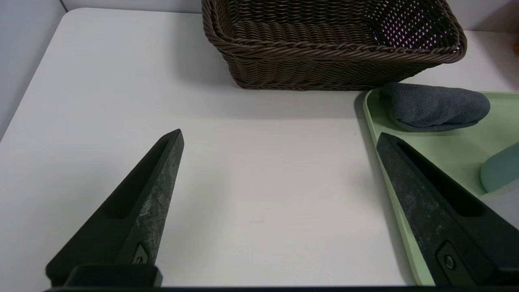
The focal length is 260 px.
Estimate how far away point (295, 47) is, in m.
0.262
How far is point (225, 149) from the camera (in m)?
0.308
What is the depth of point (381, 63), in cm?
28.9
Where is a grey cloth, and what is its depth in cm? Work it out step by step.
Pixel: (426, 108)
Edges: (432, 130), (436, 86)
Size in pixels = sqrt((436 - 432)^2 + (130 - 86)^2) = 44 px
Real size ≈ 5.6 cm
Distance from the camera = focal length * real size / size in pixels = 260 * 5.6 / 44 = 33.1 cm
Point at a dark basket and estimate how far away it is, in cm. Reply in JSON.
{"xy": [298, 45], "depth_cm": 26.2}
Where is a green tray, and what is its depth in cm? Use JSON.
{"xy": [460, 148], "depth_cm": 34.1}
